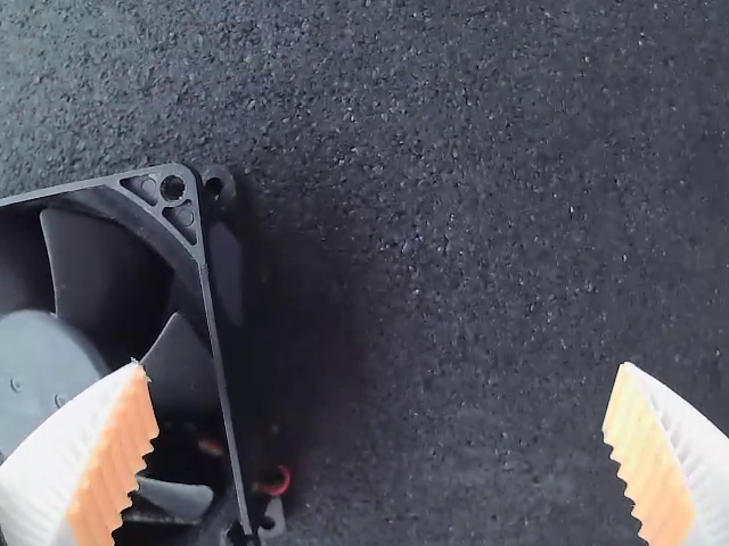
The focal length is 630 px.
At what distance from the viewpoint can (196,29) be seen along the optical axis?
0.14 metres

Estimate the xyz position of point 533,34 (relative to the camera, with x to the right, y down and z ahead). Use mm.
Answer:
(38, -60, 133)

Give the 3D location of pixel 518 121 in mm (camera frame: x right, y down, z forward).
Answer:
(33, -38, 136)

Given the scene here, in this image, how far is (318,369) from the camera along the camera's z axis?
5.78 inches

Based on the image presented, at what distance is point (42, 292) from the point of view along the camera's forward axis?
11.8cm

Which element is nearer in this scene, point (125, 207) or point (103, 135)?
point (125, 207)

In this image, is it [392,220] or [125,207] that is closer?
[125,207]

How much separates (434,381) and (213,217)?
0.210 feet

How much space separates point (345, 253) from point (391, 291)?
0.53 inches

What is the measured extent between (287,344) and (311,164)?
42 millimetres

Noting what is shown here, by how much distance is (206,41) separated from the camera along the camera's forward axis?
13.6 cm

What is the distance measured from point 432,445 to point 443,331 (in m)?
0.03

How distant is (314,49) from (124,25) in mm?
51

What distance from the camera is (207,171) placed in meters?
0.14

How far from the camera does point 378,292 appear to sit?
5.64 inches

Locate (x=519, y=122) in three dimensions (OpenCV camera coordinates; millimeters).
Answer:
(34, -38, 136)

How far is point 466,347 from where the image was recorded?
145 millimetres

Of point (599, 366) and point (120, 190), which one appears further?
point (599, 366)

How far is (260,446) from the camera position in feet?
0.45

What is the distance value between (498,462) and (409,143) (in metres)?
0.08

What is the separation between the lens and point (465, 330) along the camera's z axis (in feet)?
0.47
